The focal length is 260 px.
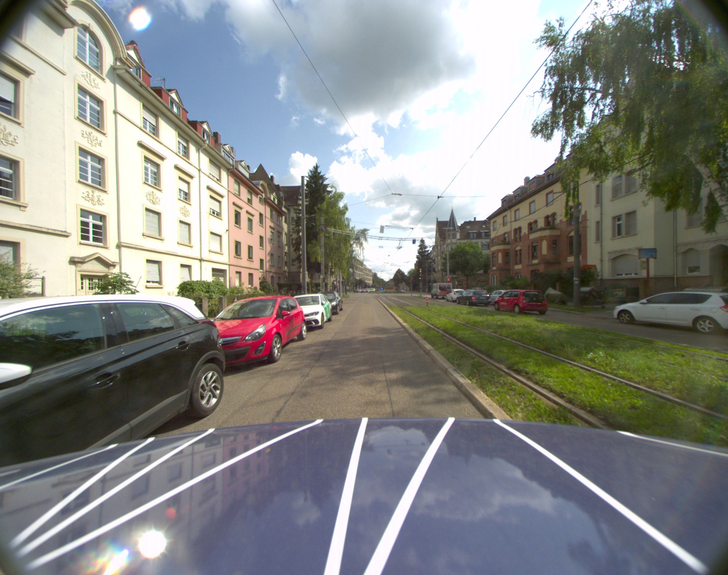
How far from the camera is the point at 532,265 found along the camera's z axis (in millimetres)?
33112

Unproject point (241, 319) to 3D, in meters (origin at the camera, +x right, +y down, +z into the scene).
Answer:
(-3.47, 0.82, 7.19)

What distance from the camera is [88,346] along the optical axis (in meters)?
2.11

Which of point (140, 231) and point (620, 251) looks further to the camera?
point (620, 251)

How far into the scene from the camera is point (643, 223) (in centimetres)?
2004

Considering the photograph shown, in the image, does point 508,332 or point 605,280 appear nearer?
point 508,332

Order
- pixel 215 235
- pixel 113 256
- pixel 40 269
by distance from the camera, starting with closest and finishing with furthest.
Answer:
pixel 40 269 < pixel 113 256 < pixel 215 235

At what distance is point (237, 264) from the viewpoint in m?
26.8

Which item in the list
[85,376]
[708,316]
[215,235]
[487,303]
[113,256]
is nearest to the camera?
[85,376]

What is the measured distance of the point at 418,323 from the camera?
1198cm

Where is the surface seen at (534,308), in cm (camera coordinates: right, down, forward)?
(959, 102, 1446)

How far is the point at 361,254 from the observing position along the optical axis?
39224 millimetres

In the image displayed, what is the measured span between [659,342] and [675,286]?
59.8 ft

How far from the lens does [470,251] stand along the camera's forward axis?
5913cm

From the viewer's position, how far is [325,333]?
394 inches

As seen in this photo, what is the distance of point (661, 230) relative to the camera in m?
19.3

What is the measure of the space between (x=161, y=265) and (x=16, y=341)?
19.0 m

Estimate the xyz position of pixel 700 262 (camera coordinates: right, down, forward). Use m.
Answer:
(23.24, -1.93, 17.72)

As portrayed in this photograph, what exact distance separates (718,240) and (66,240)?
37.2 metres

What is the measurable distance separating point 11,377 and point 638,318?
55.6 ft

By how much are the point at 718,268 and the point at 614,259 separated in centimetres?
570

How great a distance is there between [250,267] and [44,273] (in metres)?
18.9

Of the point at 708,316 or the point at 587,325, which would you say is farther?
the point at 587,325
